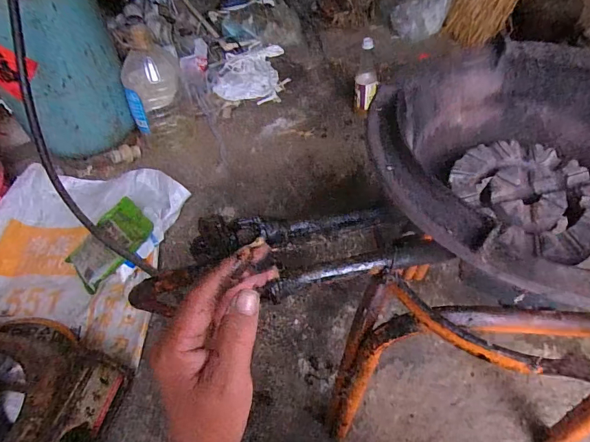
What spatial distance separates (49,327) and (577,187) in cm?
99.2

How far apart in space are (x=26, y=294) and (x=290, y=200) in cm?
67.3

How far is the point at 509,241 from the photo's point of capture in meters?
0.345

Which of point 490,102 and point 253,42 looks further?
point 253,42

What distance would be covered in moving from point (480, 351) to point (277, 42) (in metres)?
1.573

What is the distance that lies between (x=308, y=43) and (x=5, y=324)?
58.23 inches

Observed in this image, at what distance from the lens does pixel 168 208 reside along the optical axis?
3.278 ft

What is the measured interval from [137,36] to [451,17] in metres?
1.267

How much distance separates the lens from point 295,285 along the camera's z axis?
1.132ft

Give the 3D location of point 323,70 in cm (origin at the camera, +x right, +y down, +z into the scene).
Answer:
(11.1, -59.5, 152.7)

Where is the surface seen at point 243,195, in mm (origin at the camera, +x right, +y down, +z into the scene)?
(-145, -72, 1088)

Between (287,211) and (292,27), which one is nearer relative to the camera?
(287,211)

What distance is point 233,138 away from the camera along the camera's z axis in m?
1.263

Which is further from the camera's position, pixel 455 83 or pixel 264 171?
pixel 264 171

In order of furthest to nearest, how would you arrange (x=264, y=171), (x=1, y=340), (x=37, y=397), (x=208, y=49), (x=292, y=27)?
1. (x=292, y=27)
2. (x=208, y=49)
3. (x=264, y=171)
4. (x=1, y=340)
5. (x=37, y=397)

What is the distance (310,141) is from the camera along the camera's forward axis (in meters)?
1.194

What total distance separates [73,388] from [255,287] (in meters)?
0.579

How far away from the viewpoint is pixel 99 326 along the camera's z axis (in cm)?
84.6

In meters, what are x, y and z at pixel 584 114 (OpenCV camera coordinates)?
(0.311, -0.115, 0.417)

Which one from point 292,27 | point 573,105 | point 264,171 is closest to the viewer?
point 573,105

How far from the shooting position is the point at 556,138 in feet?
1.430

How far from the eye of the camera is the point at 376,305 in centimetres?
40.0

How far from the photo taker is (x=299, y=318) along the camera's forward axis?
827 millimetres
